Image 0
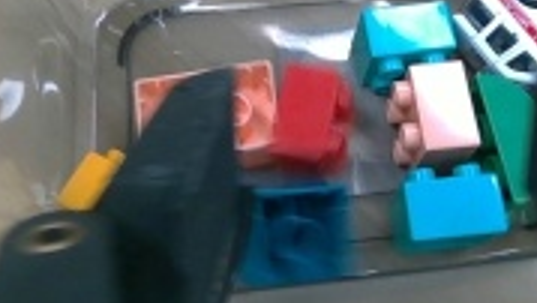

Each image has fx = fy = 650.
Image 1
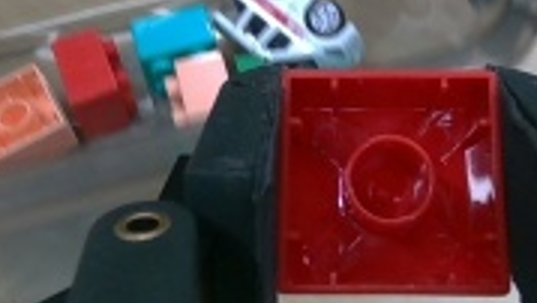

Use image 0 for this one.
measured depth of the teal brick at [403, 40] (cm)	23
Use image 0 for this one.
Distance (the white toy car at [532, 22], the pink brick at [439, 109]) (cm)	5
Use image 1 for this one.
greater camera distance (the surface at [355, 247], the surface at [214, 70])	surface at [214, 70]
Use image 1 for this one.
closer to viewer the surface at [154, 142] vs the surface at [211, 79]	surface at [154, 142]
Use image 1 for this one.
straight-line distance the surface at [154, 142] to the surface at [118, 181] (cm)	1
